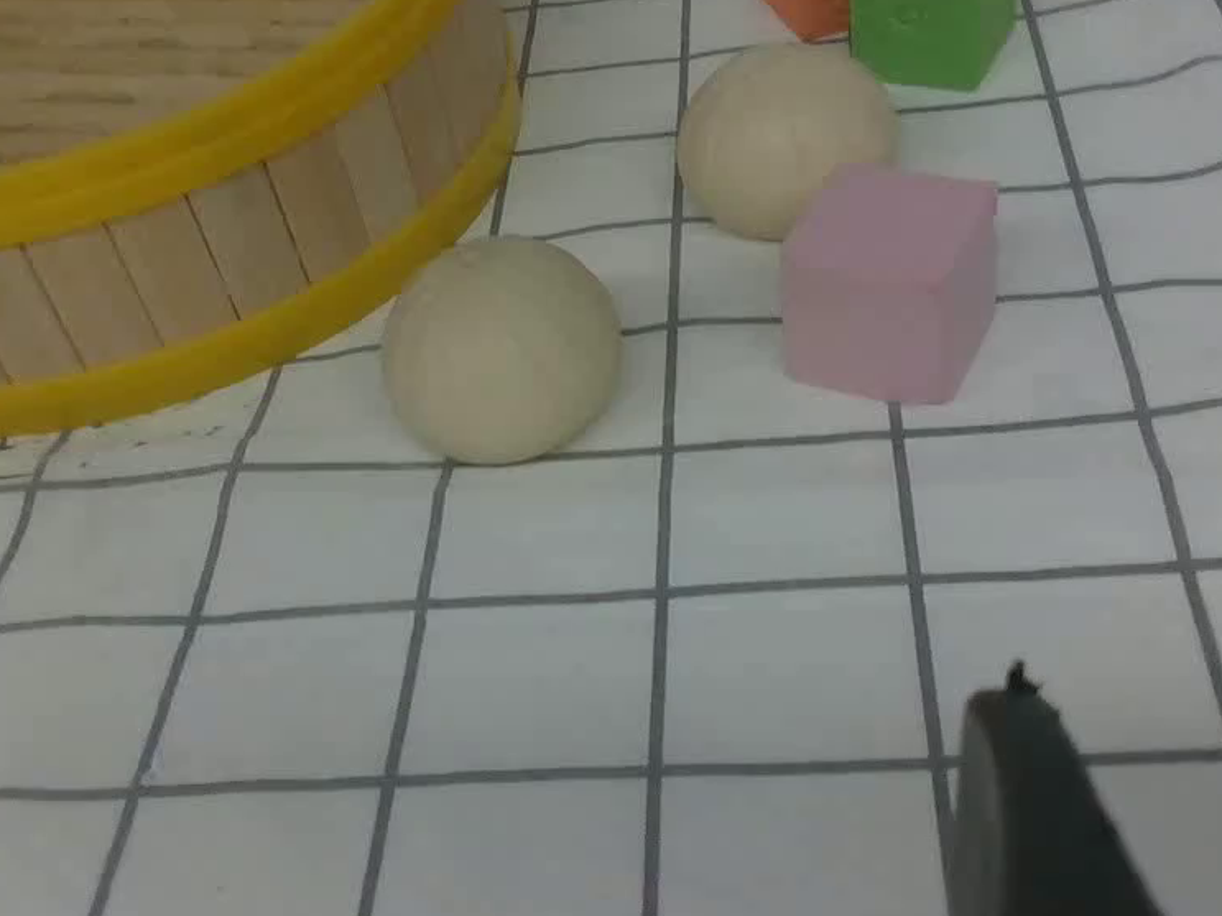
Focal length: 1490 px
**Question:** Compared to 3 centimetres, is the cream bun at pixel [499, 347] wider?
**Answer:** Yes.

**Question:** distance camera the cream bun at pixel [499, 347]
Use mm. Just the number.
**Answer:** 312

